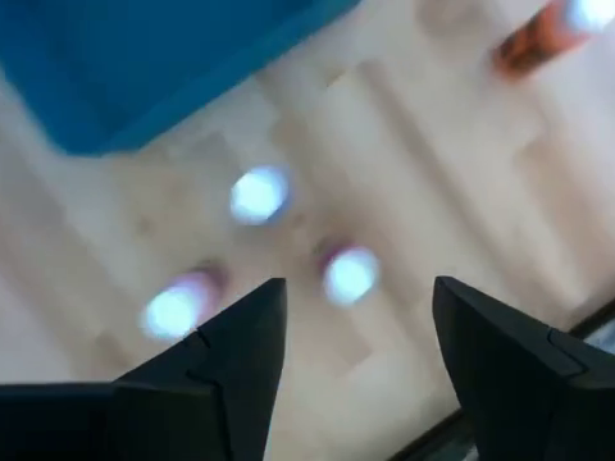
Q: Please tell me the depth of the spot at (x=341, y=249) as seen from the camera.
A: 0.333 m
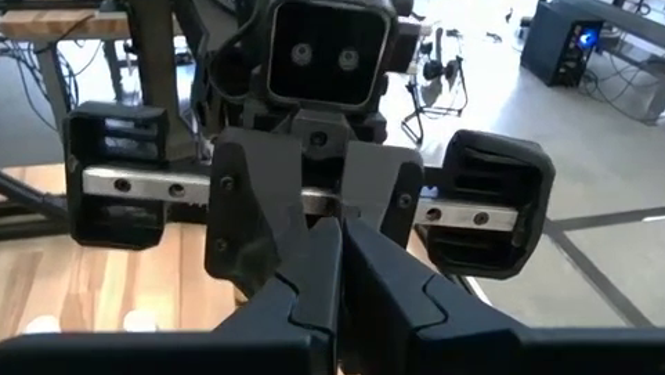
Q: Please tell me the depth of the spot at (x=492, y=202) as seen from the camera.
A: 0.188 m
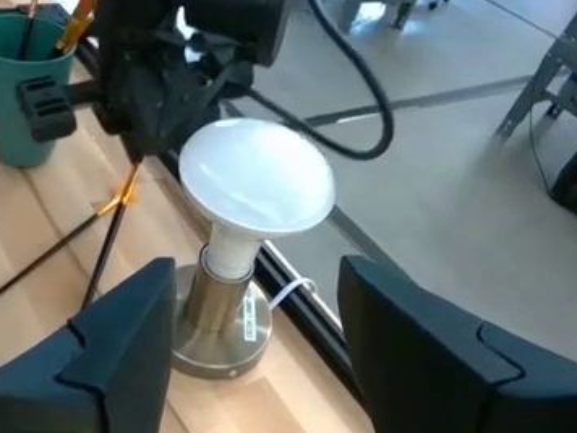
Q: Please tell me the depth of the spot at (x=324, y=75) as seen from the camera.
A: 2.884 m
